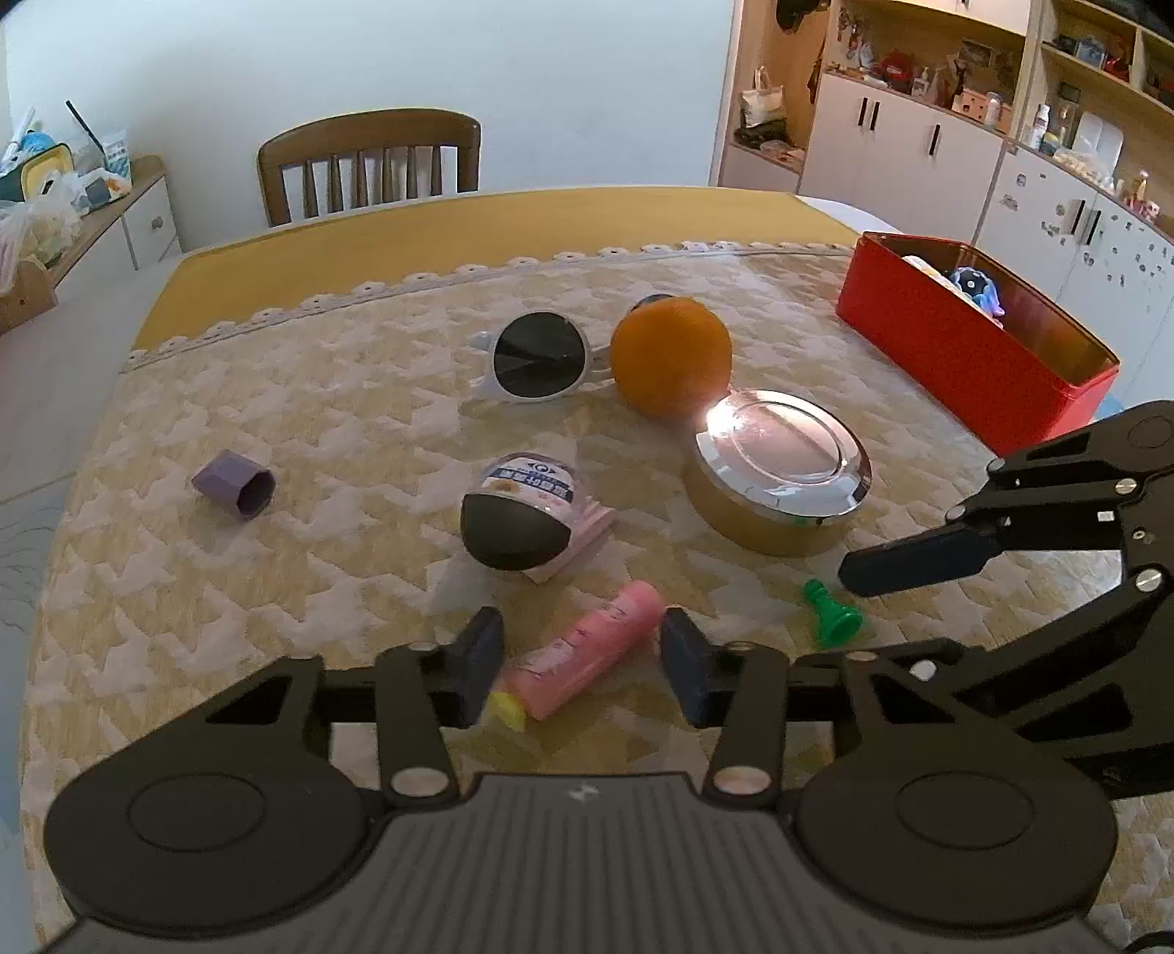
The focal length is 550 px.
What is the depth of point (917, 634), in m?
0.17
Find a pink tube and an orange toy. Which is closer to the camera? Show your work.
Pink tube: at (552, 674), depth ≈ 14.4 cm
Orange toy: at (670, 346), depth ≈ 21.3 cm
Compare the depths: 14.4 < 21.3
Answer: pink tube
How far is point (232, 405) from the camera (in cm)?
23.5
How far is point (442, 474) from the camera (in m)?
0.21
